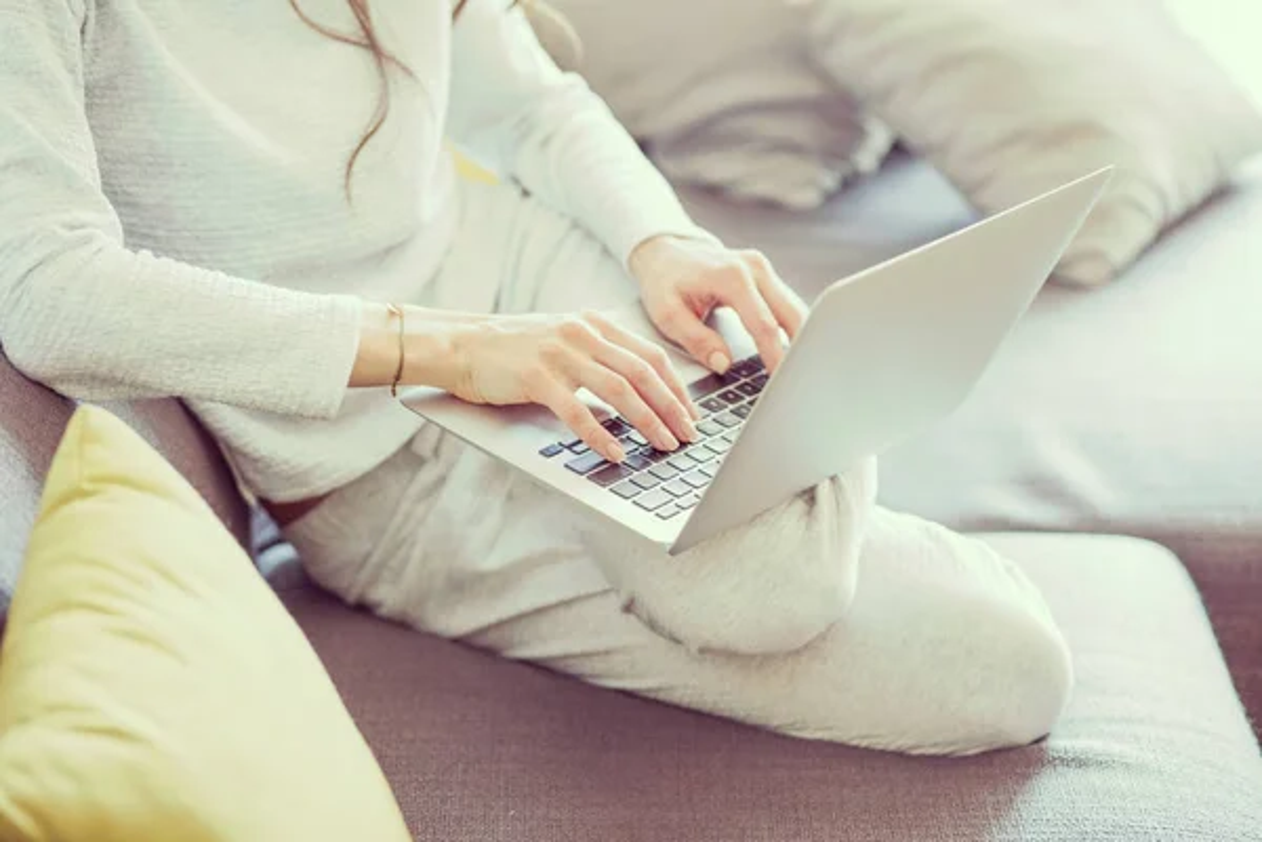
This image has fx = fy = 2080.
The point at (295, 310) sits 1.29 metres from the camera.
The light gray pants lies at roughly 1.30 metres from the camera.
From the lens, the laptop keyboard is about 1.28 metres away.
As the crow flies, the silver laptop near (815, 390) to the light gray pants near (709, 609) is 0.20 metres.
